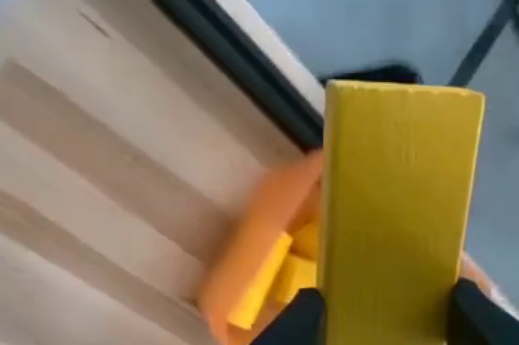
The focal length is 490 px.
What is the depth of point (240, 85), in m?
0.30
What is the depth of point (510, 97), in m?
2.02
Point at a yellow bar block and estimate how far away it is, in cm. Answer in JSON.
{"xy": [401, 145], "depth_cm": 8.9}
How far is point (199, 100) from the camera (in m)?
0.29
